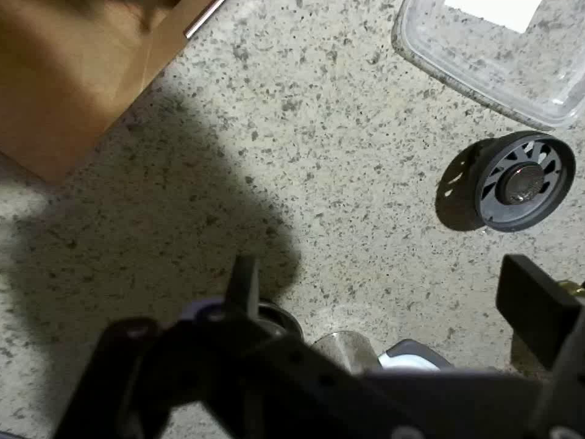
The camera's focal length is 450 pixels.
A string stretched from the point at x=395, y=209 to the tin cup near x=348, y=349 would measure 0.19 m.
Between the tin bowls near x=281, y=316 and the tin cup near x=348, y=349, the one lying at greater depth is the tin cup.
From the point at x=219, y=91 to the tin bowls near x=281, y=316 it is 0.23 m.
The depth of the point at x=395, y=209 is 0.46 m.
